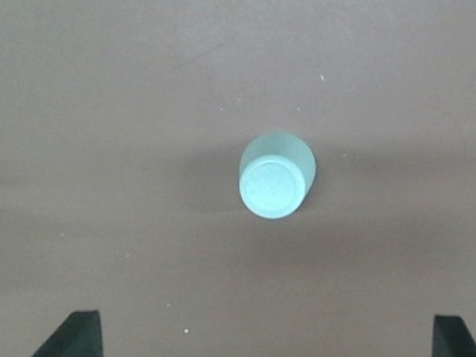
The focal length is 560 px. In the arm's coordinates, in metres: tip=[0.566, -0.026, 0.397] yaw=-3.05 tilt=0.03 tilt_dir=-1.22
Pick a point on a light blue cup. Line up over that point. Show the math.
Light blue cup: pixel (279, 161)
Going straight down, the gripper lands at: (297, 158)
Offset right in the picture ≈ -0.015 m
Offset up in the picture ≈ -0.001 m
Picture right, in the arm's axes = (cos(yaw), sin(yaw)) = (cos(-3.05), sin(-3.05)) = (-0.996, -0.091)
Picture up, in the arm's axes = (-sin(yaw), cos(yaw)) = (0.091, -0.996)
Move = offset right × picture right + offset up × picture up = -0.015 × (-0.996, -0.091) + (-0.001) × (0.091, -0.996) = (0.015, 0.002) m
Target = tip + move = (0.566, -0.026) + (0.015, 0.002) = (0.581, -0.024) m
Length of the move = √(0.015² + 0.002²) = 0.015 m
Lined up before the move (within 0.02 m)? 0.015 < 0.02, so yes
